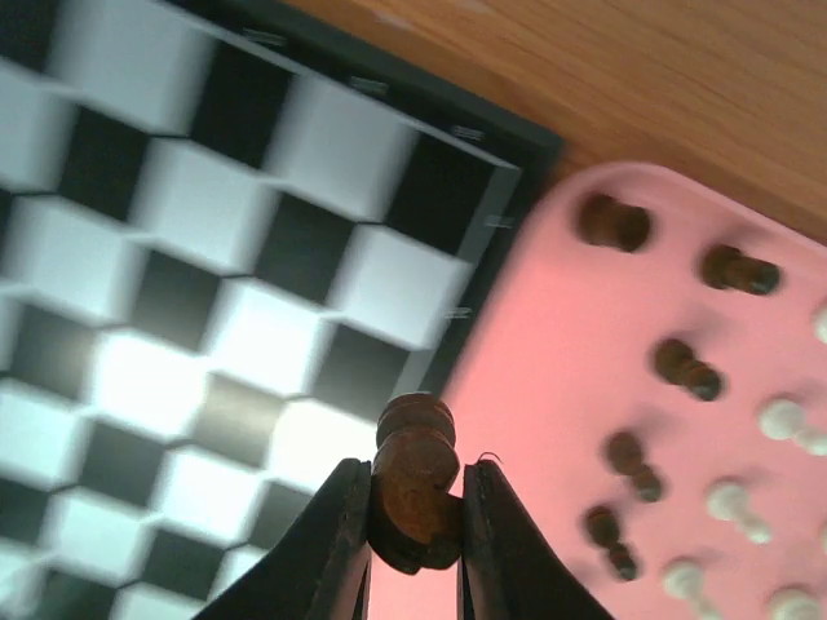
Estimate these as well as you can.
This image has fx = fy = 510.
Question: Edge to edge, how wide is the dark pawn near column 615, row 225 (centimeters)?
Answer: 1.2 cm

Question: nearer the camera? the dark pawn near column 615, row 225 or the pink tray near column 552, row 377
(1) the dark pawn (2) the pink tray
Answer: 1

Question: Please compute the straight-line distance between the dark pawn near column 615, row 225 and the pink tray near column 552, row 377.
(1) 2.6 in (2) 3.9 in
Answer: 1

